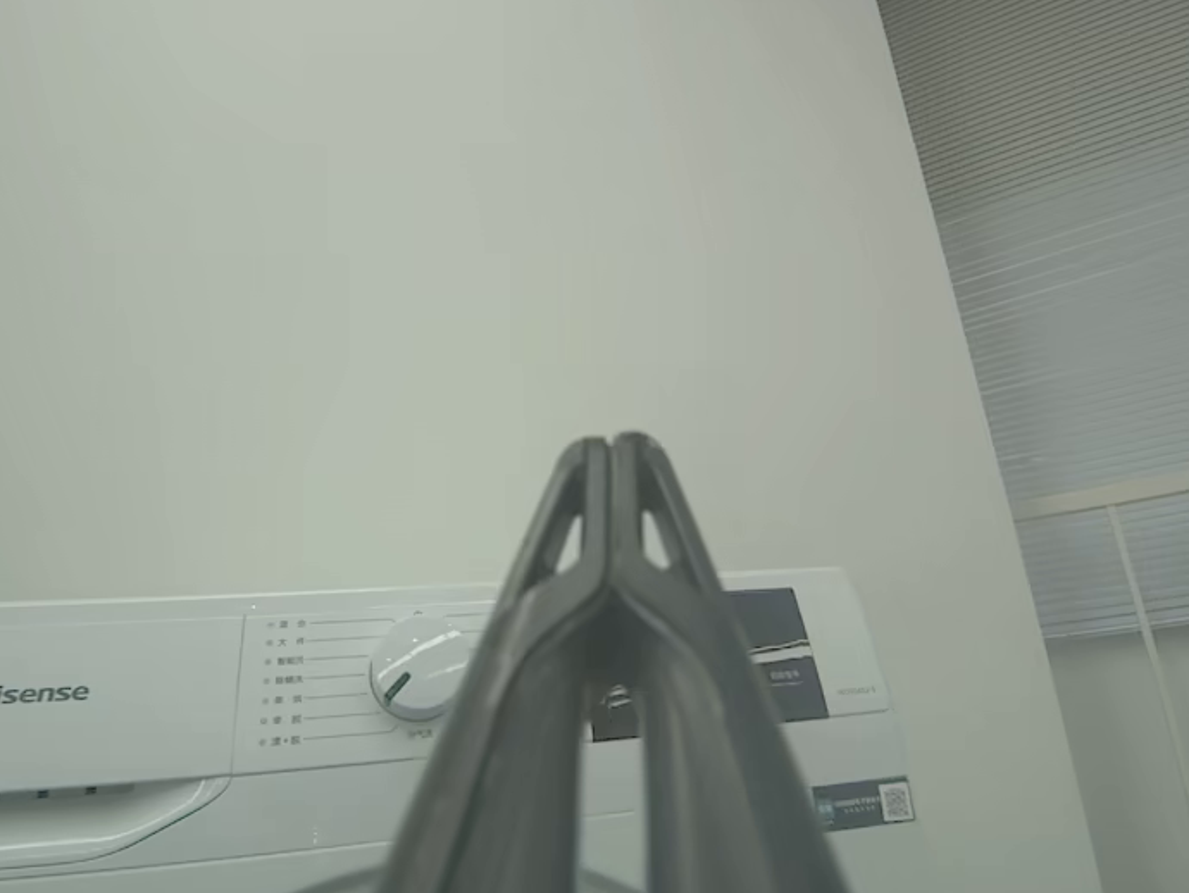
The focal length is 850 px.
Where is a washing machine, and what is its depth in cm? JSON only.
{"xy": [109, 774], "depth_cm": 42.6}
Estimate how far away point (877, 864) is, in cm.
50.8
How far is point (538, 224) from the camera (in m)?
1.252
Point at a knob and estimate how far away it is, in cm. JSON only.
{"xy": [423, 654], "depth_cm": 48.4}
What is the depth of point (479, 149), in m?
1.251
